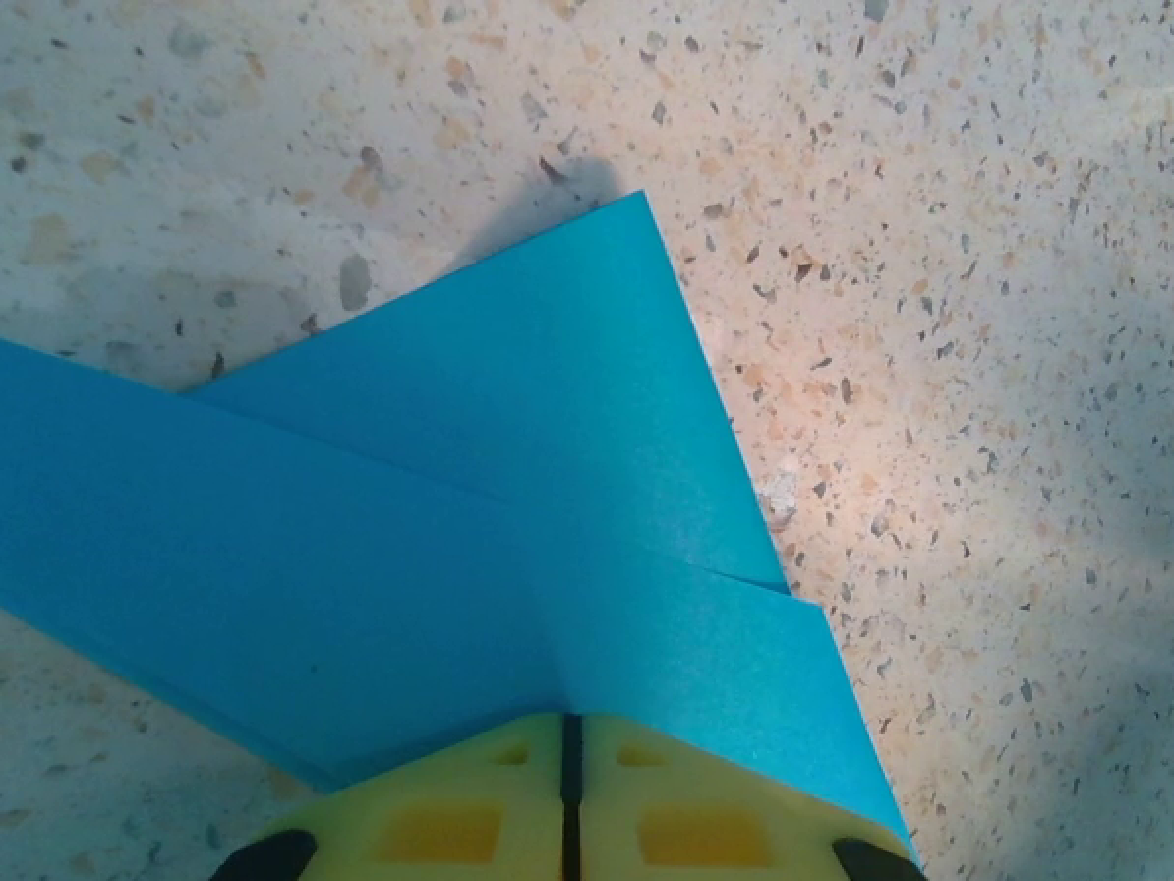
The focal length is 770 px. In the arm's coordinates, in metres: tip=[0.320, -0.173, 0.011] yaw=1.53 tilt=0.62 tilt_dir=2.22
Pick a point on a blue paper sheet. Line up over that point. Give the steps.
Blue paper sheet: pixel (537, 382)
Where the gripper would land: (562, 743)
Gap right in the picture ≈ -0.005 m
Gap up in the picture ≈ 0.044 m
Picture right, in the arm's axes = (cos(yaw), sin(yaw)) = (cos(1.53), sin(1.53)) = (0.041, 0.999)
Picture up, in the arm's axes = (-sin(yaw), cos(yaw)) = (-0.999, 0.041)
Move = gap right × picture right + gap up × picture up = -0.005 × (0.041, 0.999) + 0.044 × (-0.999, 0.041) = (-0.044, -0.003) m
Goal = tip + move = (0.320, -0.173) + (-0.044, -0.003) = (0.276, -0.176) m
Length of the move = √((-0.044)² + (-0.003)²) = 0.044 m
Already lined up (within 0.02 m)? 0.044 ≥ 0.02, so no
